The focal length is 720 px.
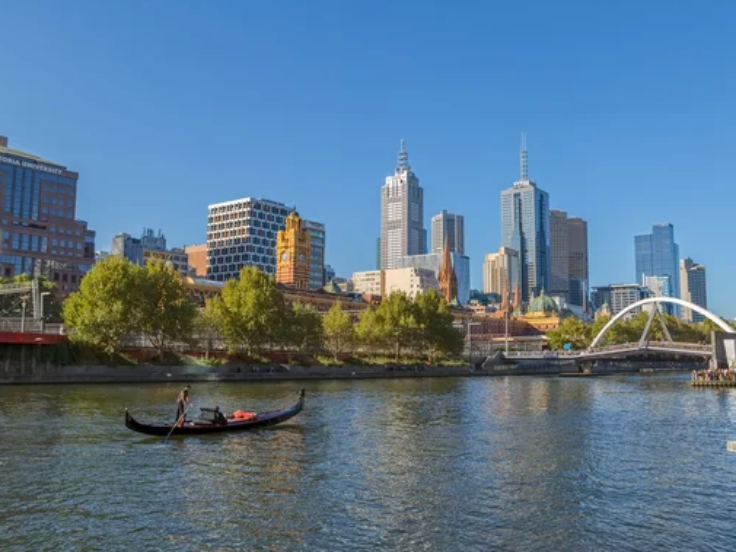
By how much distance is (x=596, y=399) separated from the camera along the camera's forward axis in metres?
74.2

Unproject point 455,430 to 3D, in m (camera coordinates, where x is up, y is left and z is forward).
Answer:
(-9.76, -5.53, 45.14)

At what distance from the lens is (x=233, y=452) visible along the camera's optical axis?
116 ft

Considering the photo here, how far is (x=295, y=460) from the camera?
3300 cm

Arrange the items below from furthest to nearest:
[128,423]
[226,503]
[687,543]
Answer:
[128,423], [226,503], [687,543]

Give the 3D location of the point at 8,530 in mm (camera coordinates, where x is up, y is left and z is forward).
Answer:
(-7569, 10669, 21468)

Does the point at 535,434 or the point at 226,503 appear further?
the point at 535,434

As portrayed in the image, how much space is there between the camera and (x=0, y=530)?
21.4m

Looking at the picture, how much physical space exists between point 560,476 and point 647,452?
9.49m

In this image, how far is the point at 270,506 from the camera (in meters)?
24.7

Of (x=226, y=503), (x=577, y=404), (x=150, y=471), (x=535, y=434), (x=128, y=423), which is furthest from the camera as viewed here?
(x=577, y=404)

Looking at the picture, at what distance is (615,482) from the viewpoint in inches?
1144

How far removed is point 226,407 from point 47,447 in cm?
2155

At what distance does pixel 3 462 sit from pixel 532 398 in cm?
5525

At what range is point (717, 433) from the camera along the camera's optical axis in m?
45.2

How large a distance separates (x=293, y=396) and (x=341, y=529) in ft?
150

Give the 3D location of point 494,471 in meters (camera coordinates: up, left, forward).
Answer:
(-8.52, -5.53, 31.14)

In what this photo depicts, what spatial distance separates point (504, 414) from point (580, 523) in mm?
33615

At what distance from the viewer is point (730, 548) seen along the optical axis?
2029 cm

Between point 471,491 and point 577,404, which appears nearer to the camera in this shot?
point 471,491

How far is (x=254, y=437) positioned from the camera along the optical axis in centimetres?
3993

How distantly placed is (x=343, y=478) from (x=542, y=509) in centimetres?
846

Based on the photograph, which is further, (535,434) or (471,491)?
(535,434)
